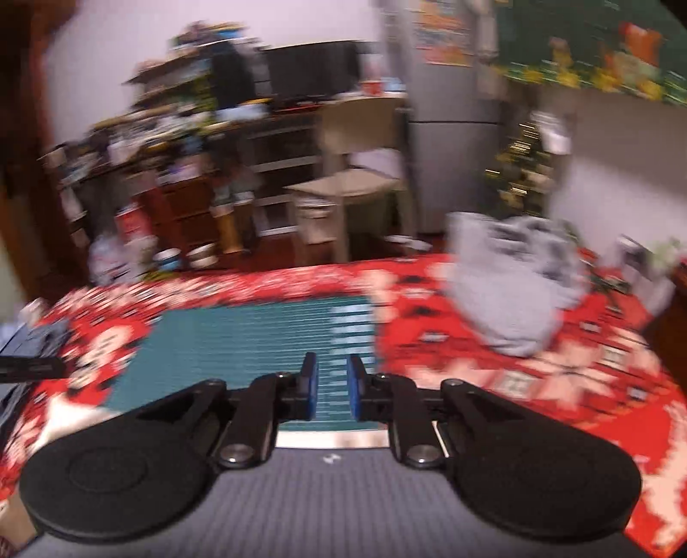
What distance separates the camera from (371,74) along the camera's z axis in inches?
64.29

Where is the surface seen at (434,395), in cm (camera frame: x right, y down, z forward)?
(3.2, 3.4, 8.9)

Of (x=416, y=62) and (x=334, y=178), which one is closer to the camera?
(x=334, y=178)

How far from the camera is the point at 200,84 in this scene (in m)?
1.450

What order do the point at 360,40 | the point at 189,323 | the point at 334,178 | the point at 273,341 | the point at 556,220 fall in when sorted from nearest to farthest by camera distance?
the point at 273,341, the point at 189,323, the point at 334,178, the point at 556,220, the point at 360,40

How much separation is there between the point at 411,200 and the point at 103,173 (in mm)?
1919

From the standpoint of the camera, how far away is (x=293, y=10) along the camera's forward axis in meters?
1.387

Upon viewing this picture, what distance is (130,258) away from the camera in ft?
5.633

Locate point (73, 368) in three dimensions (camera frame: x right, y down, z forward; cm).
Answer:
(-35.0, 11.4, 31.8)

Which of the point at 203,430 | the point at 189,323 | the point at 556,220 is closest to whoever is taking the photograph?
the point at 203,430

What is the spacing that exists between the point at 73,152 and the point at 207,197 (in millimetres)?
1227

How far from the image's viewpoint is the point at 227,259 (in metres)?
1.736

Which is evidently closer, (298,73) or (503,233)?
(503,233)

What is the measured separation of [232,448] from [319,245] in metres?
1.690

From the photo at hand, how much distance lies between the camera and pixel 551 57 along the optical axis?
0.679 m

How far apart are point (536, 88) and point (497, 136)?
40.5 centimetres

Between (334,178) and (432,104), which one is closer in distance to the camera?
(334,178)

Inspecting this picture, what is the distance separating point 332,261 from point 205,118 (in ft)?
3.517

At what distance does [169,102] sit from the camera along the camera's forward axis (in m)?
1.576

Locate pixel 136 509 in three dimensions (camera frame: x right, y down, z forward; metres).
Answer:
(-0.031, 0.036, 0.034)

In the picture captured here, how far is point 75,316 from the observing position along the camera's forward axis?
1.423 ft

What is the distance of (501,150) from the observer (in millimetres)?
1368

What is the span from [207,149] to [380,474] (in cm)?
183.6
